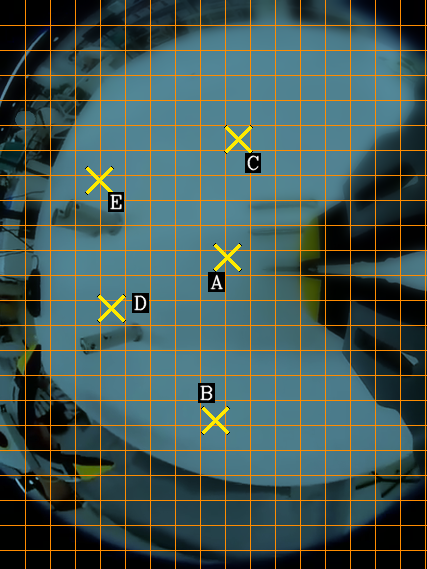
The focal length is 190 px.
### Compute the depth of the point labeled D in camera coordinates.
roughly 181 millimeters

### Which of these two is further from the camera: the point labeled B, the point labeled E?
the point labeled E

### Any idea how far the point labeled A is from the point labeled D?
roughly 139 millimeters

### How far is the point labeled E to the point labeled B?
roughly 329 millimeters

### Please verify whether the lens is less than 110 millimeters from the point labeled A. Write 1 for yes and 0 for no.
0

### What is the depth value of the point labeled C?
roughly 141 millimeters

